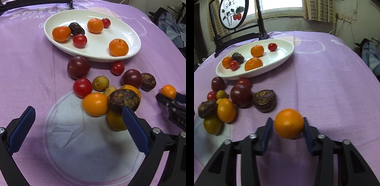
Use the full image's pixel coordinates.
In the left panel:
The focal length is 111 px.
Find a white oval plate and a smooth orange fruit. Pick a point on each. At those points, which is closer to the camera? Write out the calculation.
White oval plate: at (127, 34), depth ≈ 30.0 cm
Smooth orange fruit: at (95, 104), depth ≈ 14.7 cm
Compare the depths: 14.7 < 30.0
Closer to the camera: smooth orange fruit
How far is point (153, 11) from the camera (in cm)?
96.8
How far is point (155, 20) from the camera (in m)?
0.876
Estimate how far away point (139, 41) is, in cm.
25.0
